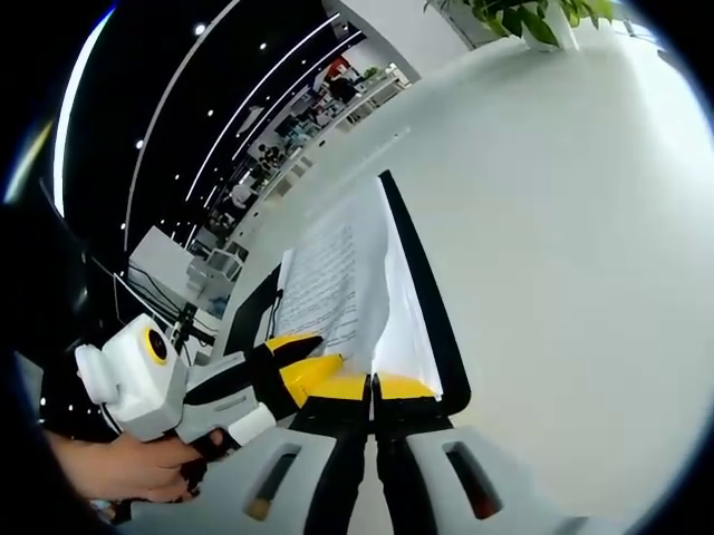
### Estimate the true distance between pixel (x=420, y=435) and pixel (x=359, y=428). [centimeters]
2.0 centimeters.

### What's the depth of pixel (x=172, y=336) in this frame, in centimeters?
44.6 centimeters.

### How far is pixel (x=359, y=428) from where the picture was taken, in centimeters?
6.7 centimeters.

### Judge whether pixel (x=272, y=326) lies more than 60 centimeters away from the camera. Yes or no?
No.

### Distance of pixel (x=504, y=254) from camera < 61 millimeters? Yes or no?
No.

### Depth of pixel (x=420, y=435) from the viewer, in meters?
0.060 meters.

